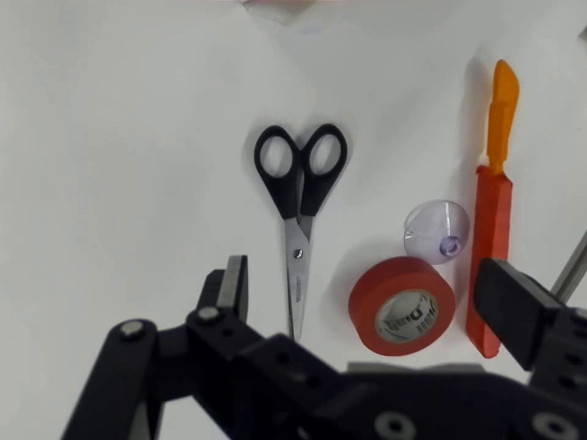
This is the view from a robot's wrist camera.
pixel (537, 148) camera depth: 261 millimeters
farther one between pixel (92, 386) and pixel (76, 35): pixel (76, 35)
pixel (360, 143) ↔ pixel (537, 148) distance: 114 millimeters
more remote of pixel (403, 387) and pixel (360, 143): pixel (360, 143)
